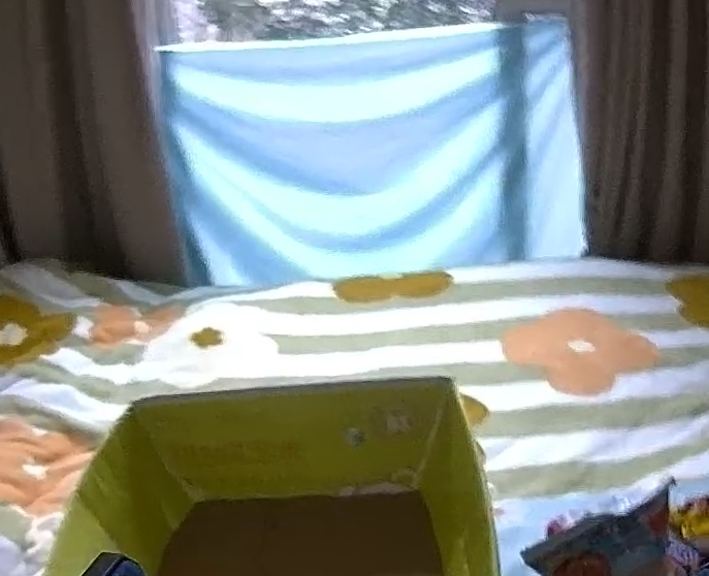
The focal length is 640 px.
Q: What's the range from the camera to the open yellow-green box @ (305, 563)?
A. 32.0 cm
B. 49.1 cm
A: B
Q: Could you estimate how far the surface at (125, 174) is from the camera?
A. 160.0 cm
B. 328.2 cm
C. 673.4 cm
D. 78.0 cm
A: A
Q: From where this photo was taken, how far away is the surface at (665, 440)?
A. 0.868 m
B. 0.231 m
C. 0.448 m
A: A
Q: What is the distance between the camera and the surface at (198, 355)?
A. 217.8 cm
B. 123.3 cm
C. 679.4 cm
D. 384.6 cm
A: B
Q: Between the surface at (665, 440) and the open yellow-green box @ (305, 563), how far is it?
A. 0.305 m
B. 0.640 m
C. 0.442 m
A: B
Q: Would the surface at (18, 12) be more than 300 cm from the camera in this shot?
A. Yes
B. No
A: B
